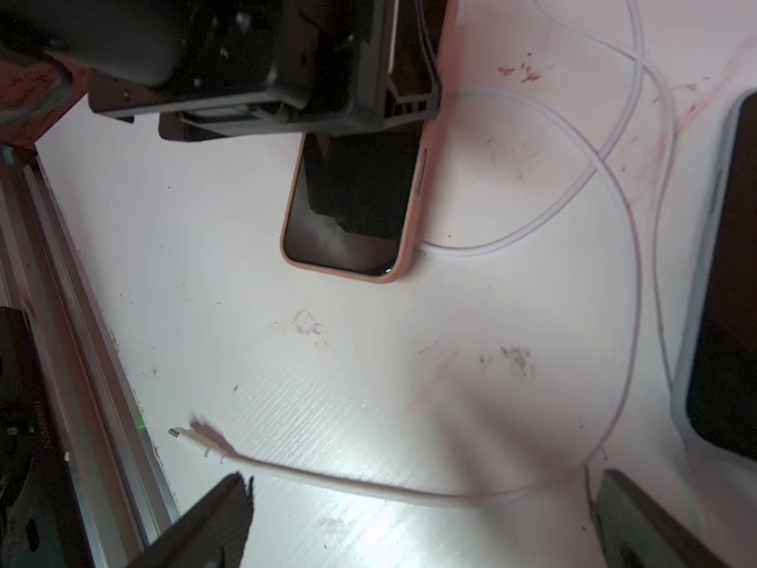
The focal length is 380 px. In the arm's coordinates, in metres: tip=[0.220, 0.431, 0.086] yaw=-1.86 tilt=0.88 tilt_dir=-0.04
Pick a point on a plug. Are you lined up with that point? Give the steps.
Plug: at (186, 436)
Spot straight below the gripper: (467, 475)
Offset right in the picture: about -0.149 m
Offset up in the picture: about 0.013 m
Picture right, in the arm's axes = (cos(yaw), sin(yaw)) = (cos(-1.86), sin(-1.86)) = (-0.285, -0.958)
Picture up, in the arm's axes = (-sin(yaw), cos(yaw)) = (0.958, -0.285)
Move = offset right * picture right + offset up * picture up = -0.149 * (-0.285, -0.958) + 0.013 * (0.958, -0.285) = (0.055, 0.139) m
New position = tip + move = (0.220, 0.431) + (0.055, 0.139) = (0.275, 0.570) m
Length of the move = sqrt(0.055^2 + 0.139^2) = 0.149 m
Lined up (within 0.02 m)? 0.149 >= 0.02, so no
